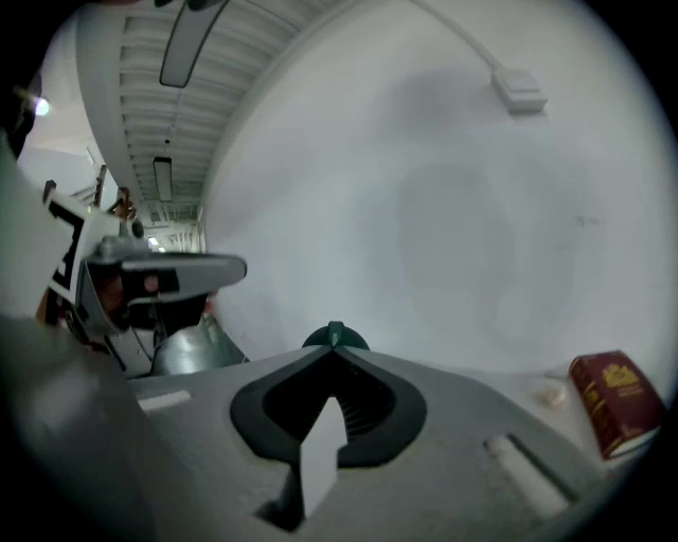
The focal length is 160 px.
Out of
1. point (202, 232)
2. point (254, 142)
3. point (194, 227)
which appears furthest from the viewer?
point (194, 227)

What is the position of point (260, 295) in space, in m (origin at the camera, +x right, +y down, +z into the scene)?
(-0.439, 0.159, 0.851)

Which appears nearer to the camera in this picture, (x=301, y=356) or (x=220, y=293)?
(x=301, y=356)

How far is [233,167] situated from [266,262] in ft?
2.672

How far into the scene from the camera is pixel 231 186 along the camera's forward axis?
3.160ft

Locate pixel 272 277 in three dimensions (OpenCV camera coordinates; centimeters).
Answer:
(-29.9, 4.6, 71.0)

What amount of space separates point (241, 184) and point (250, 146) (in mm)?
237

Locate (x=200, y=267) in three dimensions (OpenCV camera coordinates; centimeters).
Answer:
(-10.6, -0.1, 10.2)

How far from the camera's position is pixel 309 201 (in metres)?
0.478

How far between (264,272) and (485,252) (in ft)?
2.732

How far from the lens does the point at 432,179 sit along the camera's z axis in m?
0.260

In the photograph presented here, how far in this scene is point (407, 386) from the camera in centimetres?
5.5

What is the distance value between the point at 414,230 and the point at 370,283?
0.537ft

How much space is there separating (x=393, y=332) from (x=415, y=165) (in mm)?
383

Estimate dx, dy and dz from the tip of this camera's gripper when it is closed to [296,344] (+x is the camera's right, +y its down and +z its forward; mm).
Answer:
(-185, 303, 583)

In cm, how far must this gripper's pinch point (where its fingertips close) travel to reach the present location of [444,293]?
28.3

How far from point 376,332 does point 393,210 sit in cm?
30.9

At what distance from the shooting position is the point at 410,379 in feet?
0.197

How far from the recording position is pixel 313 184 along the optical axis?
45.8 cm

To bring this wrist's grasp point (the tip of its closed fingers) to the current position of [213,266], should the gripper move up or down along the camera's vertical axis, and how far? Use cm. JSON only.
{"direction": "up", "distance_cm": 5.4}

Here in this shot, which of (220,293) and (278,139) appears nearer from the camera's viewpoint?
(278,139)

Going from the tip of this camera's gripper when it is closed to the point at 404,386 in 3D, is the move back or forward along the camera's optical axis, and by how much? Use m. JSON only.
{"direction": "back", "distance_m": 0.051}

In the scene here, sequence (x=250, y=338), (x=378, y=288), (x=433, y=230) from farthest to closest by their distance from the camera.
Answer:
1. (x=250, y=338)
2. (x=378, y=288)
3. (x=433, y=230)

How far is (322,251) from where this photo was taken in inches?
18.85

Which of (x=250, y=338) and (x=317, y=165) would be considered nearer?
(x=317, y=165)

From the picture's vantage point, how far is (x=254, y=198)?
2.381 feet

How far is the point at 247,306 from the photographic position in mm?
1049
